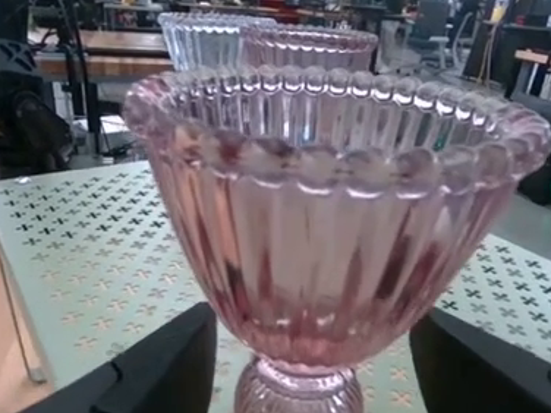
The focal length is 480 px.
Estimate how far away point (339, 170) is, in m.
0.061
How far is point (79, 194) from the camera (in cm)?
25.8
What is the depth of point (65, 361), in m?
0.146
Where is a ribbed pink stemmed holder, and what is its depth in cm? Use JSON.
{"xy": [279, 46], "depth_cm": 21.7}
